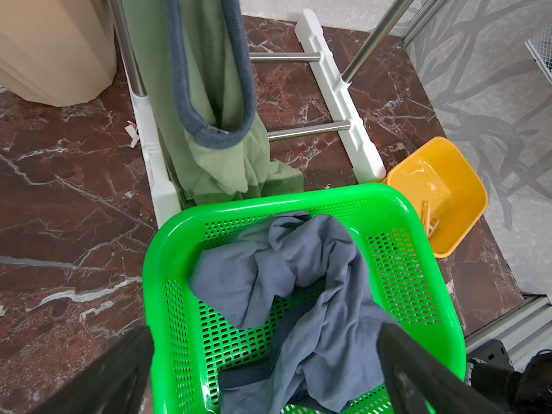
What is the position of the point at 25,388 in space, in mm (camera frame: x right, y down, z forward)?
(-264, 179, 230)

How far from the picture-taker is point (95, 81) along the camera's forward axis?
316 millimetres

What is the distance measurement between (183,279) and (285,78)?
0.417 meters

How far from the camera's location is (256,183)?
1.109 feet

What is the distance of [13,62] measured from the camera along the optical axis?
235 millimetres

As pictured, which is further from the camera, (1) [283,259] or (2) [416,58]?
(2) [416,58]

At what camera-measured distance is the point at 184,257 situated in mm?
286

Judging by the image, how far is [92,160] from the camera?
0.316 metres

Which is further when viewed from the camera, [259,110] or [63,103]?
[259,110]

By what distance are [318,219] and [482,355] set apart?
41.9cm

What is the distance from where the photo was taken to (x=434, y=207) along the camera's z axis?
0.520 meters

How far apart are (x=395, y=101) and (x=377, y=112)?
7.9 cm

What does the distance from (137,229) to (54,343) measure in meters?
0.143

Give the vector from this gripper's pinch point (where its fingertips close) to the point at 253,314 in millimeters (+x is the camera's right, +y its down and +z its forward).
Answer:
(-23, 72, 186)

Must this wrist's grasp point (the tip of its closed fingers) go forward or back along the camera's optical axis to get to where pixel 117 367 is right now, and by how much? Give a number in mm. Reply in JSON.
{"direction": "back", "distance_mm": 23}

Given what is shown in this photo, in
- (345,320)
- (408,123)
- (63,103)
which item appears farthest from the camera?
(408,123)

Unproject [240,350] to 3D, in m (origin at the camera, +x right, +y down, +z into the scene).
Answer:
(-0.047, 0.177, 0.305)

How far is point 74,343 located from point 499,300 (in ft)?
2.432

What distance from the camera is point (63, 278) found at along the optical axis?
0.877 feet

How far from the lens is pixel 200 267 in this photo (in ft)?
0.898

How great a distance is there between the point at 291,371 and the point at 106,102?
43.1 centimetres

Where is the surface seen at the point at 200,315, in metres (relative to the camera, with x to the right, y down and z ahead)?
(-0.100, 0.134, 0.301)

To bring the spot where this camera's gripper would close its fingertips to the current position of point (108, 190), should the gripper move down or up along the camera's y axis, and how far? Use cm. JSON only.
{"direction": "up", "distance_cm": 7.2}

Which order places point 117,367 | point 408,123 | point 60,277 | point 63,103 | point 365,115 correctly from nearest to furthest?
point 117,367 < point 60,277 < point 63,103 < point 365,115 < point 408,123

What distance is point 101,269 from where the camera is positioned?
283 millimetres

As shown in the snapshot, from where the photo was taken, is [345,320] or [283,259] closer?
[345,320]

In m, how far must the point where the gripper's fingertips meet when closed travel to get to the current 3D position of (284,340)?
0.182
